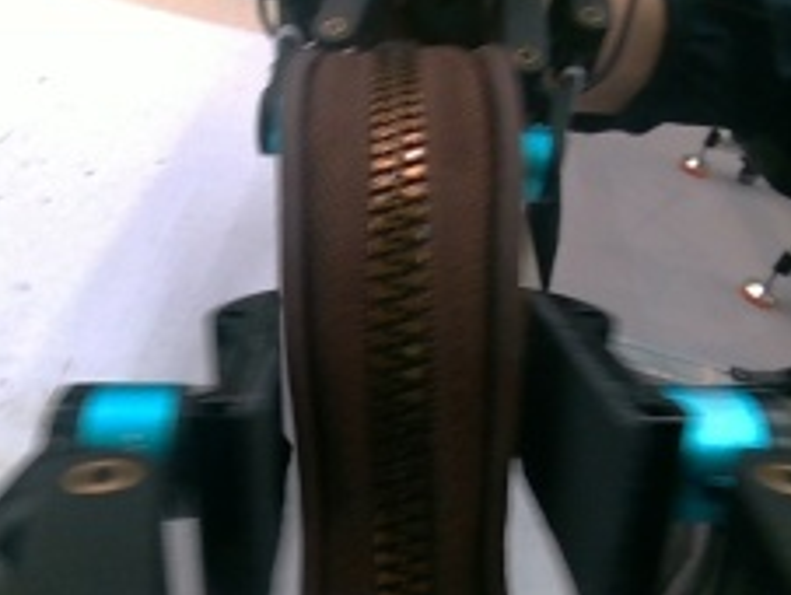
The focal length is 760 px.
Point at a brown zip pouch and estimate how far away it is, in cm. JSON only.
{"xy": [400, 183], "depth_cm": 8.7}
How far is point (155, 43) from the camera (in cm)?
43.1
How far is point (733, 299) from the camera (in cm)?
170.2
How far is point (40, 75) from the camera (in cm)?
37.9
